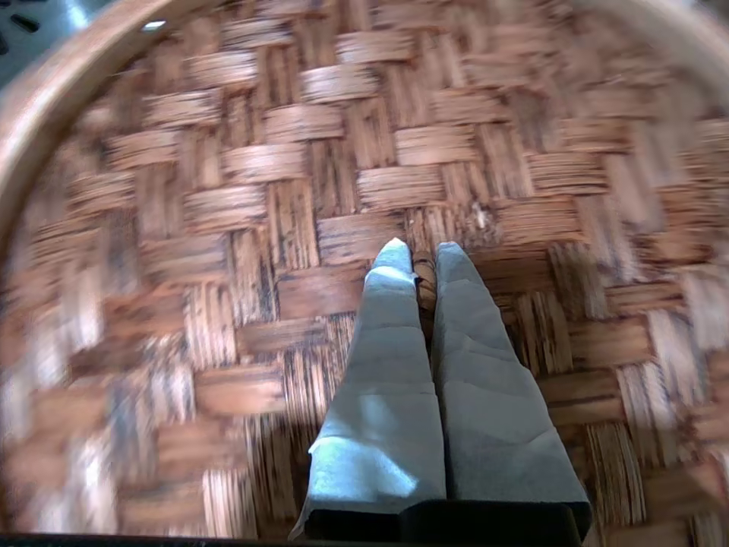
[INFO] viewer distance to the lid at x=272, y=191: 6 inches.
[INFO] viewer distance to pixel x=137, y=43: 7 inches.
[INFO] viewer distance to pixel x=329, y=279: 6 inches.
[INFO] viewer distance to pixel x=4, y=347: 6 inches.
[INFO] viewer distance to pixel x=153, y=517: 5 inches.
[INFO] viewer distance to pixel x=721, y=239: 6 inches.
